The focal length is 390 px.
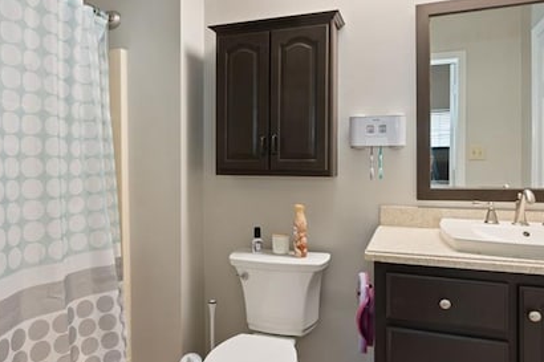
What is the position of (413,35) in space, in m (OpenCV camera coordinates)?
(0.66, -0.68, 1.81)

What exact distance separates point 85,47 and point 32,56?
292 mm

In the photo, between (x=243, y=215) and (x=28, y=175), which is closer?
(x=28, y=175)

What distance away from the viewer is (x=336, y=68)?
1.90 m

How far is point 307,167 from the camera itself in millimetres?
1847

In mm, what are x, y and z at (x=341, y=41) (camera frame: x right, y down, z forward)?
(346, -693, 1920)

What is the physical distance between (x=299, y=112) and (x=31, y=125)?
1136mm

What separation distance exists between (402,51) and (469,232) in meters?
0.89

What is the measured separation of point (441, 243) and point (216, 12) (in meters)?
1.65

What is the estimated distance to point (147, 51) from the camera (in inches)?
79.0

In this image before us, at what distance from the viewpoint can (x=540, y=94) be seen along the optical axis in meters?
1.70

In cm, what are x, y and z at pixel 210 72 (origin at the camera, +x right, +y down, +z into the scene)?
(-34, -61, 215)

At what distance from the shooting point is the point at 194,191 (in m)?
2.10

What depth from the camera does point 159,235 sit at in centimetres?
202

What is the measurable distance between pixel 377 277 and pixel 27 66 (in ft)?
5.05

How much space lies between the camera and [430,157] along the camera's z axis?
1804 millimetres

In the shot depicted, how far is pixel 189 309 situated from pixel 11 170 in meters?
1.09

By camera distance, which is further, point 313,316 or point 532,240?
point 313,316

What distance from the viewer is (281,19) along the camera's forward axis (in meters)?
1.84

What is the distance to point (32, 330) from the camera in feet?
4.94

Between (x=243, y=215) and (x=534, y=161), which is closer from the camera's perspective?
(x=534, y=161)
